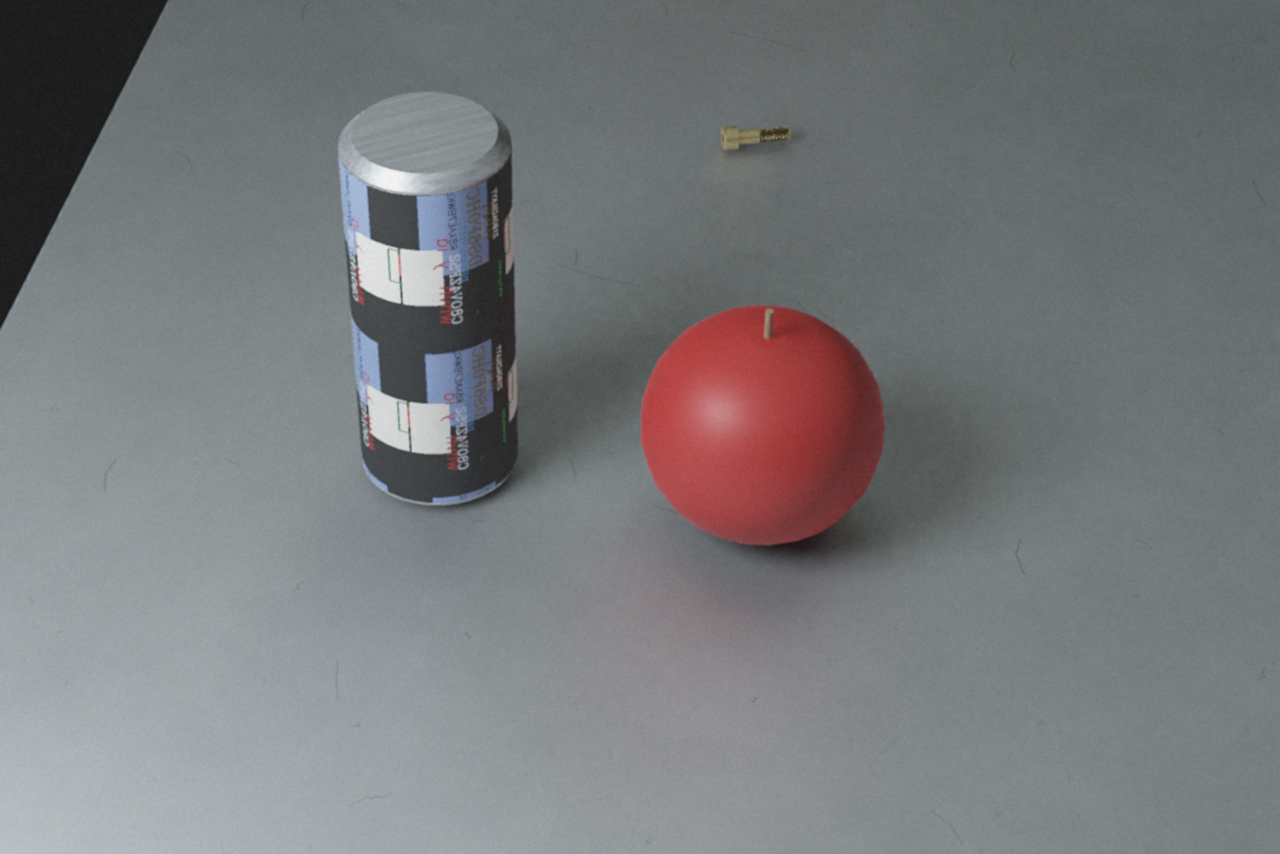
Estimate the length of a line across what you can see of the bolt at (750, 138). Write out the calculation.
True span ≈ 2.8 cm
Opposite edges: (721, 138), (789, 138)
Span in the image = 789 - 721 = 68 px
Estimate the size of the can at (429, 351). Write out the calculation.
True span ≈ 13.9 cm
Opposite edges: (423, 92), (434, 505)
Span in the image = √((434 - 423)² + (505 - 92)²) = 413 px
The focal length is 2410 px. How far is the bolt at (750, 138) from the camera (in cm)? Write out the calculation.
Depth = focal length · true span / span in the image = 2410 · 2.8 / 68 = 99.2 cm
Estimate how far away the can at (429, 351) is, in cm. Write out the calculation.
Depth = focal length · true span / span in the image = 2410 · 13.9 / 413 = 81.1 cm
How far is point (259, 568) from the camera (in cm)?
78.1
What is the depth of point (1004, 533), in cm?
80.0
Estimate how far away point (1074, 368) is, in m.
0.867
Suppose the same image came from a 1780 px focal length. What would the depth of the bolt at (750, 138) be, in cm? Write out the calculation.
Depth = focal length · true span / span in the image = 1780 · 2.8 / 68 = 73.3 cm
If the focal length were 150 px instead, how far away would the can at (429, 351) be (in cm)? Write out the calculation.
Depth = focal length · true span / span in the image = 150 · 13.9 / 413 = 5.0 cm
